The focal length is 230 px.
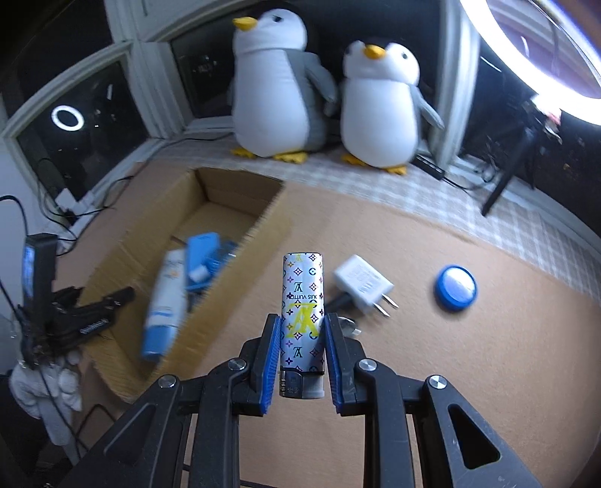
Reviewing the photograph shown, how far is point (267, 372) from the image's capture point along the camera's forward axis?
0.076m

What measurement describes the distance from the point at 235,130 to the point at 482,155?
0.457 metres

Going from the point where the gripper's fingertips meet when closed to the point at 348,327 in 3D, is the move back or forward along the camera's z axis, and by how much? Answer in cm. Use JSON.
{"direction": "forward", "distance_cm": 7.0}

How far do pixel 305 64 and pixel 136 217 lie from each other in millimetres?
386

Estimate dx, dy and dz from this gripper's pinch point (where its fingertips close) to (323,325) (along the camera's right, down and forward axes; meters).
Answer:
(0.010, -0.004, -0.016)

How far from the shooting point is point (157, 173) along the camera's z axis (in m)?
0.424

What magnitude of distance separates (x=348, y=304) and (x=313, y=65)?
13.33 inches

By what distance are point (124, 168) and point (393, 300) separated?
70.9cm

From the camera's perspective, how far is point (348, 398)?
6.5cm

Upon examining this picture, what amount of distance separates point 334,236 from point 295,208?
69mm

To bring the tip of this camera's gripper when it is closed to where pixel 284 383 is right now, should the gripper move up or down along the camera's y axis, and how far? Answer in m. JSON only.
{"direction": "down", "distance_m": 0.024}

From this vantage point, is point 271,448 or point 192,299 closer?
point 271,448

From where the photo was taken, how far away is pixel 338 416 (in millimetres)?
160

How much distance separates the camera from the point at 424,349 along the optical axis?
181 millimetres

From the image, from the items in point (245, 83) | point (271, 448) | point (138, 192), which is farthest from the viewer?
point (138, 192)

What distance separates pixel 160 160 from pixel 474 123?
0.681 metres

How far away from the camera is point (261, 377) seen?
0.239 feet

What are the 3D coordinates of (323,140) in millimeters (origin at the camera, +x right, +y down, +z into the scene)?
(38, -204, 353)

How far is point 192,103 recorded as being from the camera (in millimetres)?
514

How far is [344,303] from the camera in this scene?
0.672 ft

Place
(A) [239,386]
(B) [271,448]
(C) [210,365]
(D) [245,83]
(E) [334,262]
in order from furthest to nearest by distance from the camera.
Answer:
(D) [245,83], (E) [334,262], (C) [210,365], (B) [271,448], (A) [239,386]

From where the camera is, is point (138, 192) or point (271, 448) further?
point (138, 192)

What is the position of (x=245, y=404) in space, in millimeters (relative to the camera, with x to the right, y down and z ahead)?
(-18, 47, 64)

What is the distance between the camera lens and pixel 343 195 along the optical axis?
303 mm

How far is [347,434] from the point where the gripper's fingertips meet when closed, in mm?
115

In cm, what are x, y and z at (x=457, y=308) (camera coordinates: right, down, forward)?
(15.4, 4.7, 18.9)

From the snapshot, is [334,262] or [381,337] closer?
[381,337]
